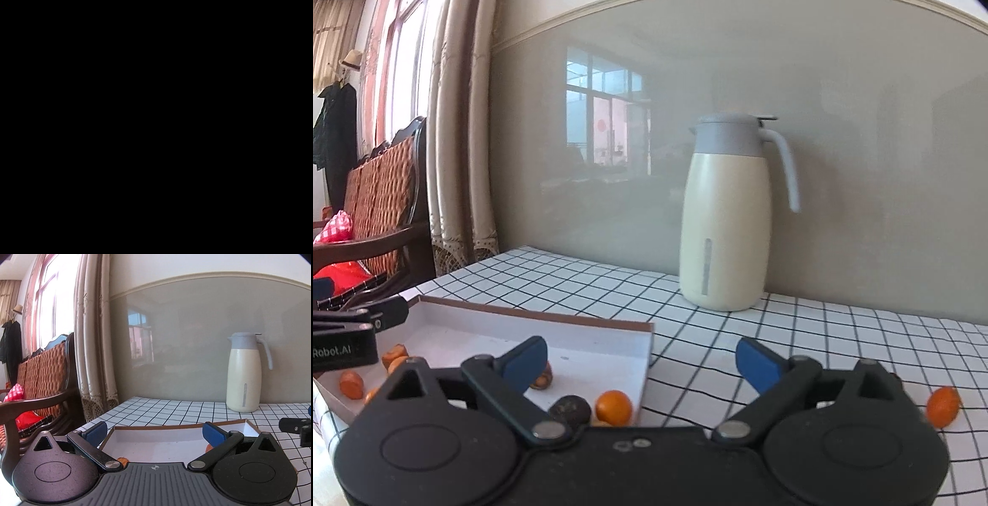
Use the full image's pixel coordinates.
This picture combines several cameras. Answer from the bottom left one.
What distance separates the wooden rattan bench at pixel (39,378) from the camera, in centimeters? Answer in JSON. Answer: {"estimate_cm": 89.1}
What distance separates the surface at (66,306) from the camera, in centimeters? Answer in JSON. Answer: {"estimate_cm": 98.5}
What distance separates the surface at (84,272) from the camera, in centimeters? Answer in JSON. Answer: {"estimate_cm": 54.0}
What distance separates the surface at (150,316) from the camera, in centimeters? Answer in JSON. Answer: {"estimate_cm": 61.6}
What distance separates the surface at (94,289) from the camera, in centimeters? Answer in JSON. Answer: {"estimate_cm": 56.8}
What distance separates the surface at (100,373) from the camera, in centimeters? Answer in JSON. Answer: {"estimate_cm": 68.0}
